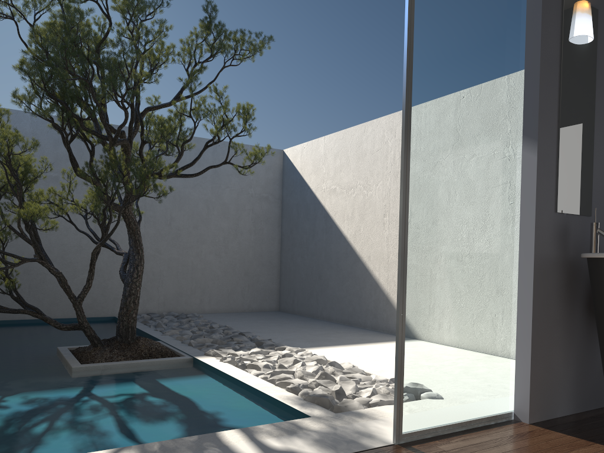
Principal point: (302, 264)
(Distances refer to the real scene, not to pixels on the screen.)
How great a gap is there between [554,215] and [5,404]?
3.51 m

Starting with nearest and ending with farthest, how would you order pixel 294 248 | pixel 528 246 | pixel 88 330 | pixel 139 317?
pixel 528 246
pixel 88 330
pixel 139 317
pixel 294 248

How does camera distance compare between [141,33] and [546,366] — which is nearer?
[546,366]

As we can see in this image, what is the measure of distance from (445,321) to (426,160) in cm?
85

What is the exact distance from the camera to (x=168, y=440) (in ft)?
8.39

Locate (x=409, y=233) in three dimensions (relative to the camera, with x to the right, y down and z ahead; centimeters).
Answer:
(53, -16, 261)

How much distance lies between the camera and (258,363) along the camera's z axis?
14.1 feet

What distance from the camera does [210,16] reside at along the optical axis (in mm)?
4498

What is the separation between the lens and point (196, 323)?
6765mm

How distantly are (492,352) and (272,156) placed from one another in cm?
647

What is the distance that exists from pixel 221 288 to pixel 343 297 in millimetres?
2144

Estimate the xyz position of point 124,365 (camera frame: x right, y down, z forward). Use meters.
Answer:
(-1.49, 0.85, 4.39)

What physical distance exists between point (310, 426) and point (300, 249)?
5.65 metres

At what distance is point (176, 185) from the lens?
7950mm

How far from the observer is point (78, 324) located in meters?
4.54

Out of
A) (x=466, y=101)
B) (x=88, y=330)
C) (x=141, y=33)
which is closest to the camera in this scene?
(x=466, y=101)

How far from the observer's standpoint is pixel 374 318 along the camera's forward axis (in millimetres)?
6754

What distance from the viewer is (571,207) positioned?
3105mm

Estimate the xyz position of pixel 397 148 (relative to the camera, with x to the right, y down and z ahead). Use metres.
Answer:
(1.18, -1.42, 6.44)

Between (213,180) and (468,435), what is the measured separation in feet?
20.9

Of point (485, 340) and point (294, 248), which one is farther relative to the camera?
point (294, 248)

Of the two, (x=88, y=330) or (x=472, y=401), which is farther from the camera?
(x=88, y=330)

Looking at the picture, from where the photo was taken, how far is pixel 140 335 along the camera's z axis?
616 centimetres
